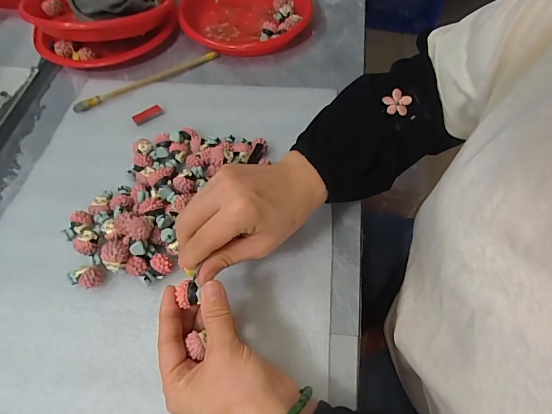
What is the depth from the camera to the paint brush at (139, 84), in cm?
44.4
